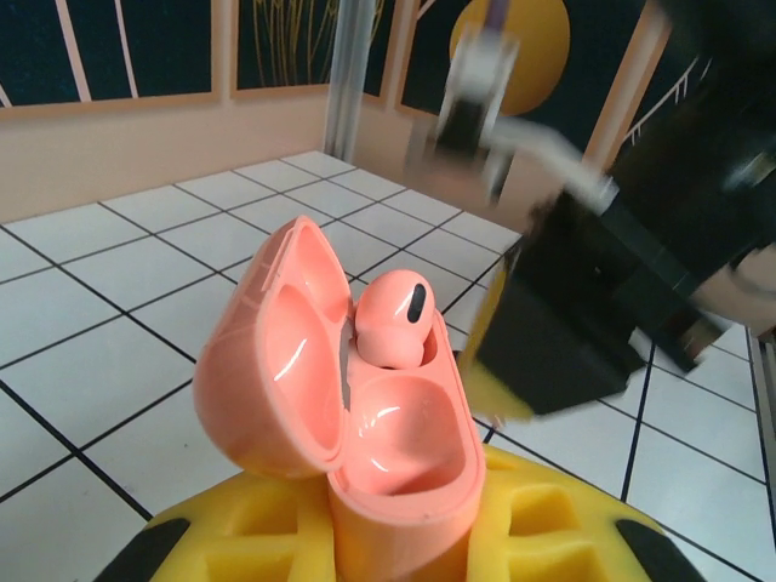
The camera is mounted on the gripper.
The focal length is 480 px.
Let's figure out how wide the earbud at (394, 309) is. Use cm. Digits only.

1.5

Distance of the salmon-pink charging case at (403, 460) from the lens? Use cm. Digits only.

7.4

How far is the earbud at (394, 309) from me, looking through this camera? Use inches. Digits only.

3.6

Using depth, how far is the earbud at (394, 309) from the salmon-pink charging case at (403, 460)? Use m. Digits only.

0.029

